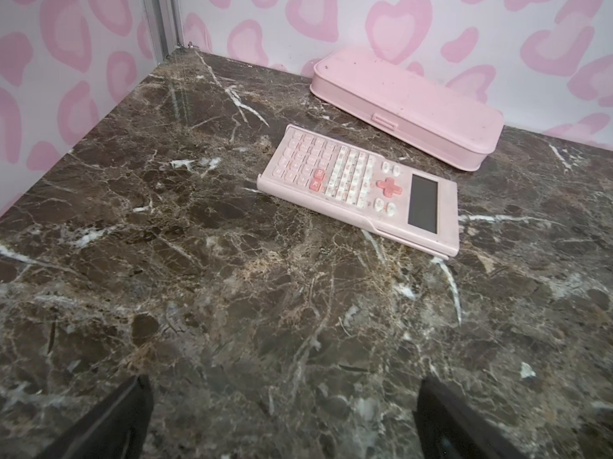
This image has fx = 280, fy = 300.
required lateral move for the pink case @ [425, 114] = right
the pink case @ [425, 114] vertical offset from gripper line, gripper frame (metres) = 0.064 up
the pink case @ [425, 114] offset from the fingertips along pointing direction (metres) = 0.236
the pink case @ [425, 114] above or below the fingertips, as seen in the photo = above
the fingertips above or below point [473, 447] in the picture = above
